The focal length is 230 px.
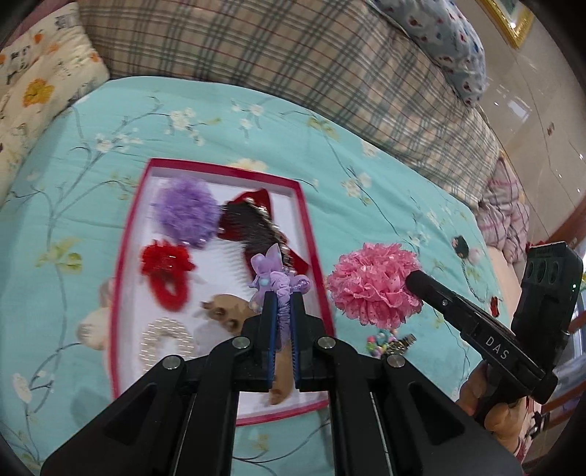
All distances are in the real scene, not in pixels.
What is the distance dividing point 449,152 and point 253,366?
0.799 m

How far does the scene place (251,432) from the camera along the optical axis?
150mm

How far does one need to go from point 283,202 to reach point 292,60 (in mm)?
287

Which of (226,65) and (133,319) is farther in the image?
(226,65)

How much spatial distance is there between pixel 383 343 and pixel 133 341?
30.4 centimetres

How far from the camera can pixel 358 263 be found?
180mm

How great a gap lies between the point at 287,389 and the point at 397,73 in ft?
1.999

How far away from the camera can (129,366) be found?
14.2 cm

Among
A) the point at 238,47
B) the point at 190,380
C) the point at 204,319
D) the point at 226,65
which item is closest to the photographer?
the point at 190,380

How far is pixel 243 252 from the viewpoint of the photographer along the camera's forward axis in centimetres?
25.6

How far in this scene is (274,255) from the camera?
0.143m

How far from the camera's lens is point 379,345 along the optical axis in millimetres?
268

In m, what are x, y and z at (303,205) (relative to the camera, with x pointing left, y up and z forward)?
(-0.028, 0.047, 0.304)

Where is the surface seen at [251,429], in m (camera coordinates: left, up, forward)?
(0.028, -0.173, 0.152)

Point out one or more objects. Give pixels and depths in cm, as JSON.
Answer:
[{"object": "lilac hair scrunchie", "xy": [275, 273], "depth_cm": 13.3}, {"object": "purple pompom", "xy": [185, 212], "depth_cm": 22.1}, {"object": "pink flower", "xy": [374, 286], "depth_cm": 16.1}, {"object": "turquoise floral bedspread", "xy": [366, 205], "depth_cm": 40.6}, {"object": "red scrunchie", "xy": [169, 267], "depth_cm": 18.4}, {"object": "red-rimmed tray", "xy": [306, 220], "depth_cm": 29.1}]

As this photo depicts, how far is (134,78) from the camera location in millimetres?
285

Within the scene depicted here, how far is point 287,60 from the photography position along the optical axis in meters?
0.329

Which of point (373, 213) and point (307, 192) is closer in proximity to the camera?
point (307, 192)
